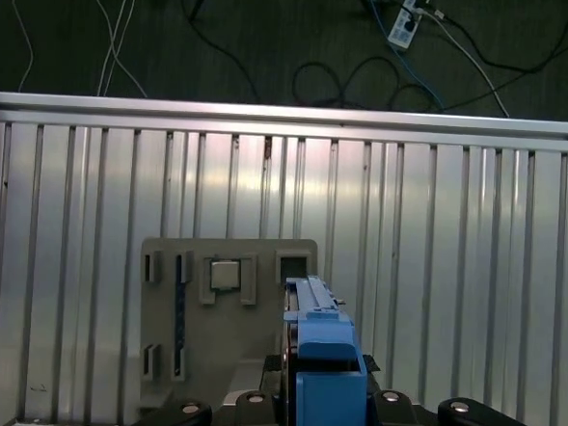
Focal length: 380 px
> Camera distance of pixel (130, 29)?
136.4 centimetres.
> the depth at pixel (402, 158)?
46.4 centimetres.
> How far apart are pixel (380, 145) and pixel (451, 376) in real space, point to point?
29.0 centimetres.
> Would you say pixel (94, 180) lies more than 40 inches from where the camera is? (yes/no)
No.
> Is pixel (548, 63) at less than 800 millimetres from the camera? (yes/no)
No.
